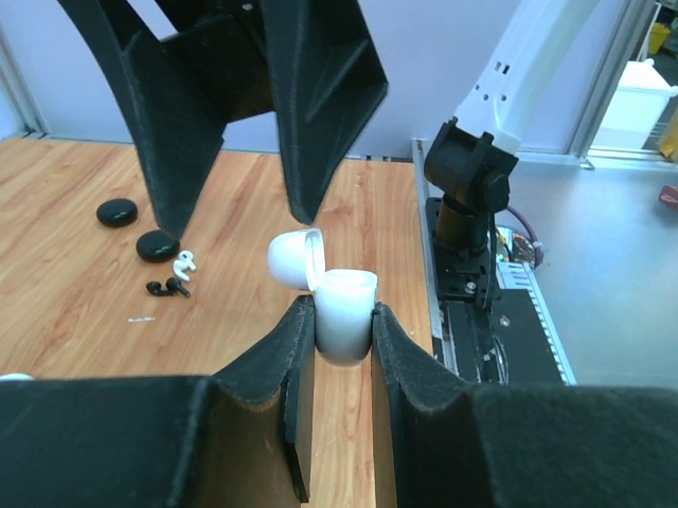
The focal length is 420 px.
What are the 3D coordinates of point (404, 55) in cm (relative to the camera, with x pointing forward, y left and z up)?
(67.3, -9.6, 33.1)

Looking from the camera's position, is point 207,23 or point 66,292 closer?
point 207,23

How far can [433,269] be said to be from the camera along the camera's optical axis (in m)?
0.486

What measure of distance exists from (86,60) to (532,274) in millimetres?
803

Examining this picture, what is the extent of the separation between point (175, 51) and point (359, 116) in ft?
0.303

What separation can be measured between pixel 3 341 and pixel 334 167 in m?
0.412

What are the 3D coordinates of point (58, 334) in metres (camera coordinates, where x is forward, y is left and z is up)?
(0.399, 0.280, -0.075)

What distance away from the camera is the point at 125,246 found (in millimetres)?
505

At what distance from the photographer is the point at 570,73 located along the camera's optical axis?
0.660m

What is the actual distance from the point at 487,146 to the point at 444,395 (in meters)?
0.378

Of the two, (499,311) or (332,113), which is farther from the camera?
(499,311)

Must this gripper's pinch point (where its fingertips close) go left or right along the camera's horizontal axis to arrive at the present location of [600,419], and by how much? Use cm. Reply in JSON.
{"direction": "right", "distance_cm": 2.1}

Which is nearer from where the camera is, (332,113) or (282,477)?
(282,477)

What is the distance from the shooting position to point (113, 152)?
68.8cm

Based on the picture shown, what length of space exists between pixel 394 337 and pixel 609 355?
0.396 m

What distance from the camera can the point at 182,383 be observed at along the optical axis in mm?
40

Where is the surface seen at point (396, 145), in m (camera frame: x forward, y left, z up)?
(0.779, -0.096, 0.211)

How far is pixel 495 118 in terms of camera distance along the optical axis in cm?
39.8

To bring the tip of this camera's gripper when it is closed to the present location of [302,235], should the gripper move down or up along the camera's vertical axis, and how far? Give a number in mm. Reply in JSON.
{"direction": "up", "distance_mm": 26}

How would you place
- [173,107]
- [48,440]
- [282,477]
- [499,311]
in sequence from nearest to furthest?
[48,440] < [282,477] < [173,107] < [499,311]

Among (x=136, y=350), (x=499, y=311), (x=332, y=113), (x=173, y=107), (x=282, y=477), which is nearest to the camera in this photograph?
(x=282, y=477)

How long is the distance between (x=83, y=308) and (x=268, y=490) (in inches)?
17.33

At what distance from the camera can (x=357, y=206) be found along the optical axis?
589 millimetres

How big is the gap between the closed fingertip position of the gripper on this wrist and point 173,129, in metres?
0.114

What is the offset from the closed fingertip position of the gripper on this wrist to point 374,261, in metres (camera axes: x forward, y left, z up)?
(0.350, -0.035, 0.013)

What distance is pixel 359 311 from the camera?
129 mm

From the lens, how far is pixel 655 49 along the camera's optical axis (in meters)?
3.878
